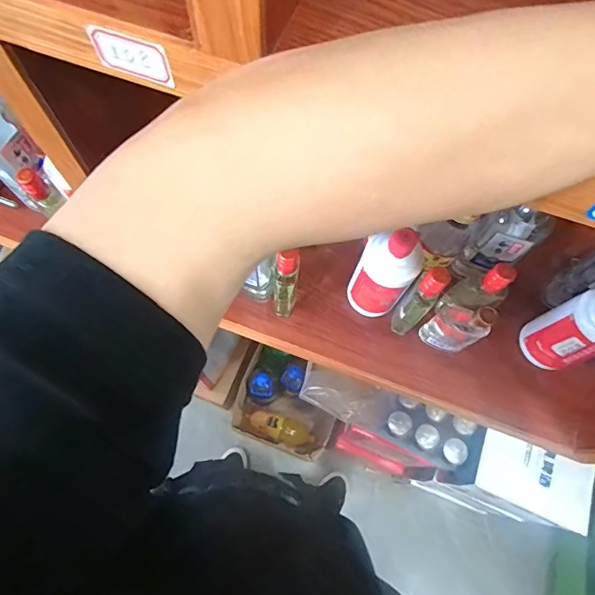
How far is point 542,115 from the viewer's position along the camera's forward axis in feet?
0.460

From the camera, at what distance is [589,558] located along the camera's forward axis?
1314 mm

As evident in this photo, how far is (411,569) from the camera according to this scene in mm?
1567

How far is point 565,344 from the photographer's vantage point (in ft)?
1.897

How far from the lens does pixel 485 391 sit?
64.9 cm

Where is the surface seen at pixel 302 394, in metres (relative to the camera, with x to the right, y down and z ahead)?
(0.012, 0.238, 1.060)

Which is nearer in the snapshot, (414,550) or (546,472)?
(546,472)

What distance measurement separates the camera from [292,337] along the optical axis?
0.662m

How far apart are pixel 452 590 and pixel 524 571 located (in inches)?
9.81

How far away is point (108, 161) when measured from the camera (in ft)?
0.510

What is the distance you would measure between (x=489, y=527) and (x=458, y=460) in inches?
28.40

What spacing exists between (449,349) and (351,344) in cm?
14.3

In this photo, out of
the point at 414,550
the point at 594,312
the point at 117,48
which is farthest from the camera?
the point at 414,550

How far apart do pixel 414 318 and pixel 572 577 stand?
4.112ft

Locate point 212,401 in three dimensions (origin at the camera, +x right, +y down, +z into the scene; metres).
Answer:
(-0.290, 0.352, 1.459)

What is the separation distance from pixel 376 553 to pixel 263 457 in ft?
1.803

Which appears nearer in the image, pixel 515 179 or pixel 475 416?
pixel 515 179

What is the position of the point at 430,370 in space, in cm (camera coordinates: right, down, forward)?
(20.1, 11.0, 65.6)

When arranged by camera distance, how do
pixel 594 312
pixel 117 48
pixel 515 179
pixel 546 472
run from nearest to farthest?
pixel 515 179 < pixel 117 48 < pixel 594 312 < pixel 546 472

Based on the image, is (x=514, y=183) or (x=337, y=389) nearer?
(x=514, y=183)

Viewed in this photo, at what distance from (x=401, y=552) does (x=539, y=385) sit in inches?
46.79

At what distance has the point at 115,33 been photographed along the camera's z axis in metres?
0.203

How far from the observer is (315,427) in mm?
1681
